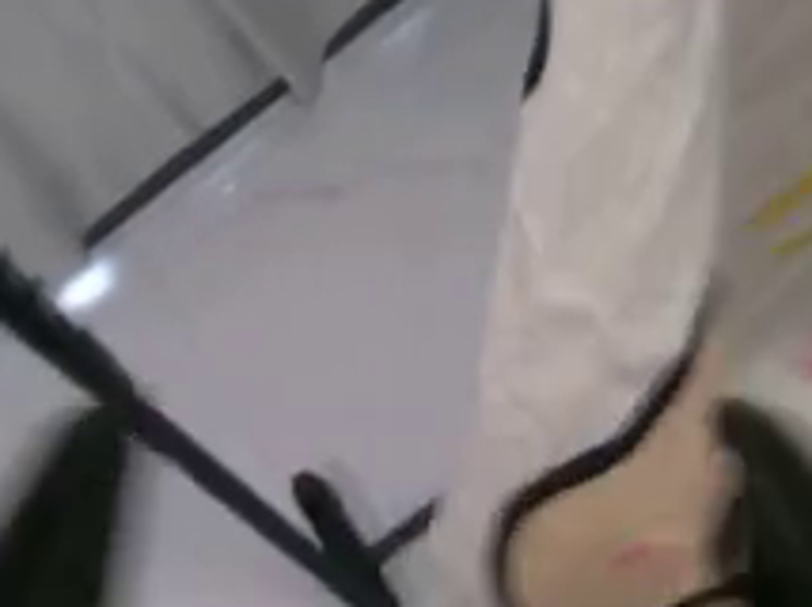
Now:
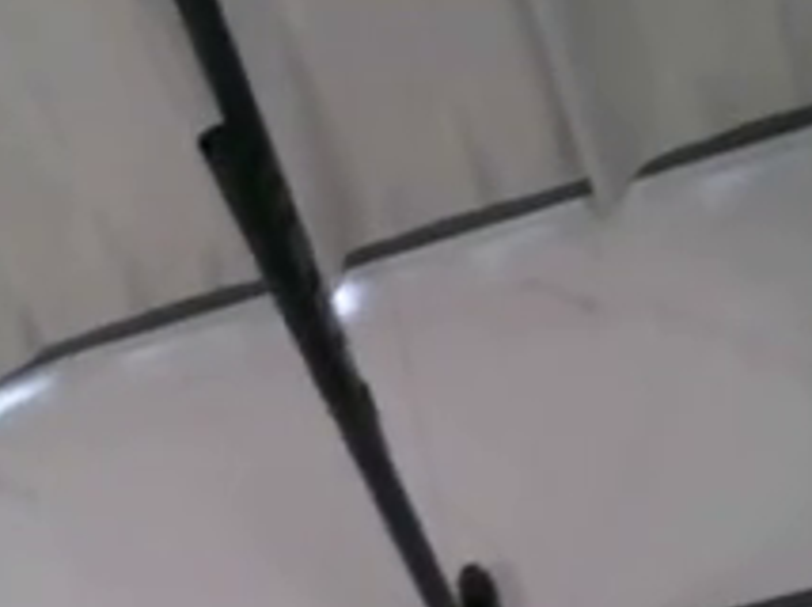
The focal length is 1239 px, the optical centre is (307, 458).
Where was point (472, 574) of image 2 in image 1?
[305, 482]
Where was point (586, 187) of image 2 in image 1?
[283, 84]
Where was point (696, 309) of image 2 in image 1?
[422, 157]
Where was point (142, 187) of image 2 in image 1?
out of view
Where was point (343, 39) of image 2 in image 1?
out of view
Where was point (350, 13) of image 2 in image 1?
out of view
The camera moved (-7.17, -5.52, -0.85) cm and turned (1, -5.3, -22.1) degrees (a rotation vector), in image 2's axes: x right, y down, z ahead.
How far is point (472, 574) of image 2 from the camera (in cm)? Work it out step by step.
Same point in image 1: (305, 482)
Lens distortion: small
Corrected for the turn = (305, 482) rotated by (-1, 5.3, 22.1) degrees = (404, 523)
Disparity in x = 404 - 472 = -68 px
Pixels from centre = 404 - 307 = 97 px
Depth = (focal length · move right - pixels from centre · move ahead) / disparity = (1239 · (-7.17) - 97 · (-0.85)) / (-68) = (-8883.63 - (-82.45)) / (-68) = -8801.18 / (-68) = 129.4 cm
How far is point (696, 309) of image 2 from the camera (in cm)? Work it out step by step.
Same point in image 1: (422, 157)
Lens distortion: small
Corrected for the turn = (422, 157) rotated by (-1, 5.3, 22.1) degrees = (638, 263)
Disparity in x = 638 - 696 = -58 px
Pixels from centre = 638 - 307 = 331 px
Depth = (focal length · move right - pixels from centre · move ahead) / disparity = (1239 · (-7.17) - 331 · (-0.85)) / (-58) = (-8883.63 - (-281.35)) / (-58) = -8602.28 / (-58) = 148.3 cm
